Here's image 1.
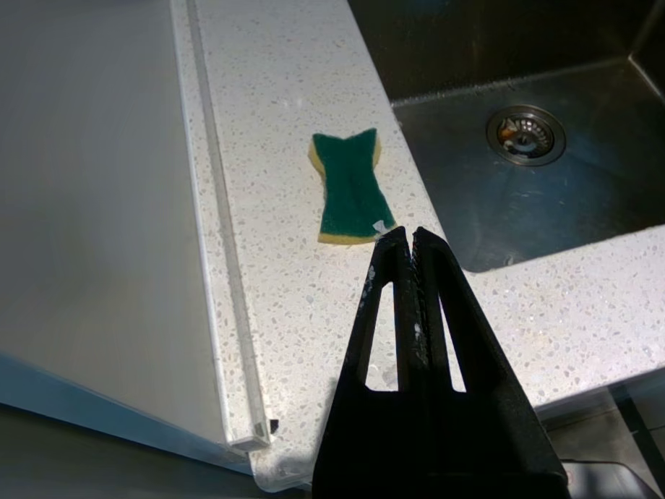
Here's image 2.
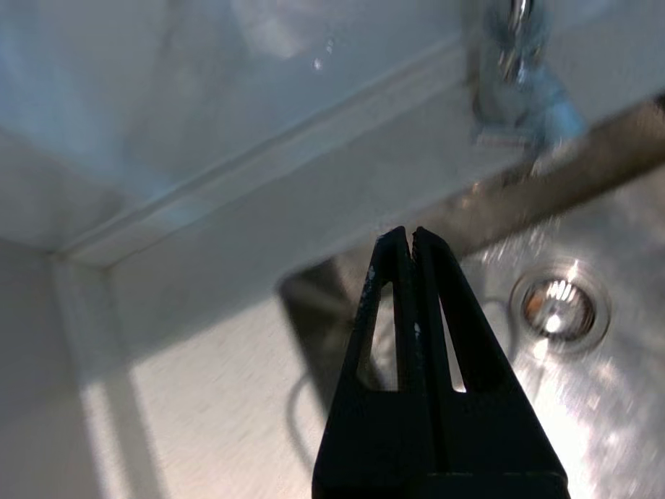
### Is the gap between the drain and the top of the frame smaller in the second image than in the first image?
no

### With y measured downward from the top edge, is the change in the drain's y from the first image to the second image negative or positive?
positive

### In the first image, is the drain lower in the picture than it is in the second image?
no

